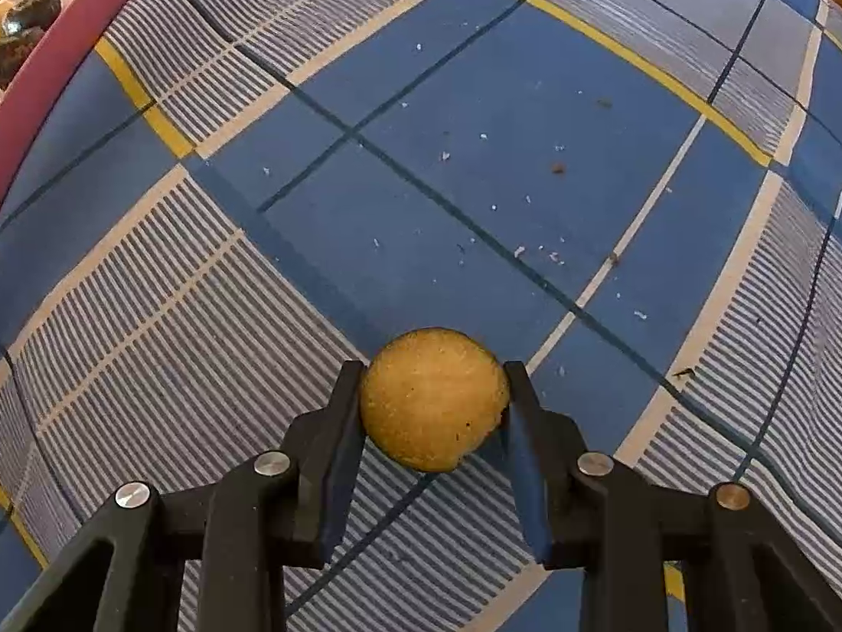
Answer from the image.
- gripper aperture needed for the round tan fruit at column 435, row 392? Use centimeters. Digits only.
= 3.4
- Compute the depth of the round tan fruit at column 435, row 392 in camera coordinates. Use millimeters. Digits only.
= 102
